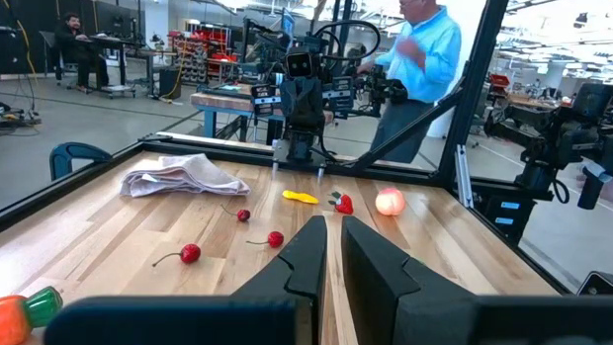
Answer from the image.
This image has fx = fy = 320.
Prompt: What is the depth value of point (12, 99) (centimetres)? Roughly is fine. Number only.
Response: 357

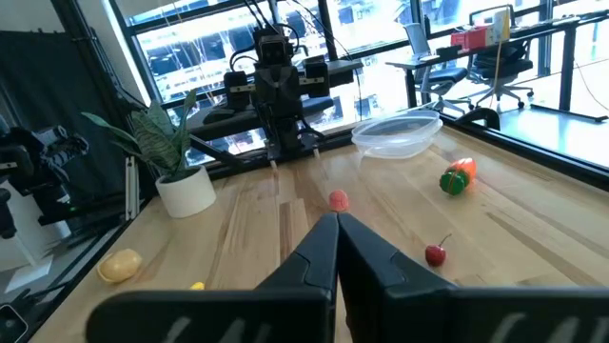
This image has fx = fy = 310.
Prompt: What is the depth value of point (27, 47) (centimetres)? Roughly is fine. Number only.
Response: 249

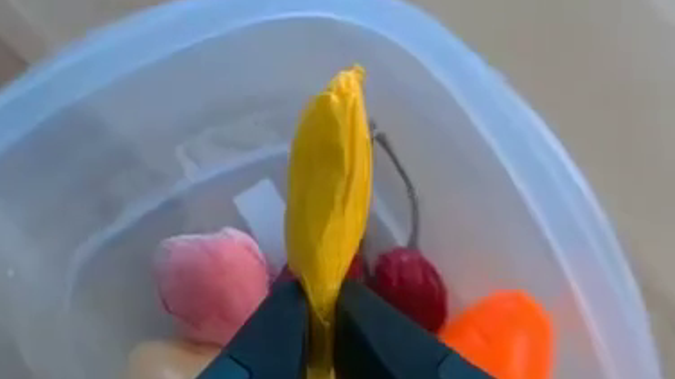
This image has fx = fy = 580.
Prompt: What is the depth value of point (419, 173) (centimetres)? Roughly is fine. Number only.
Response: 17

